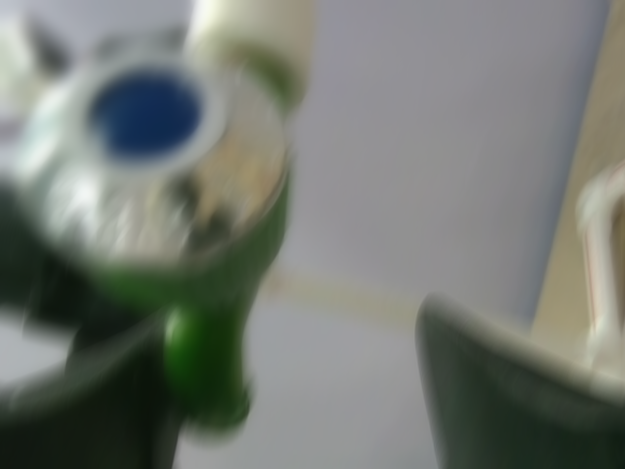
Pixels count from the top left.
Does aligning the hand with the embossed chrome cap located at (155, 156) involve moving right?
no

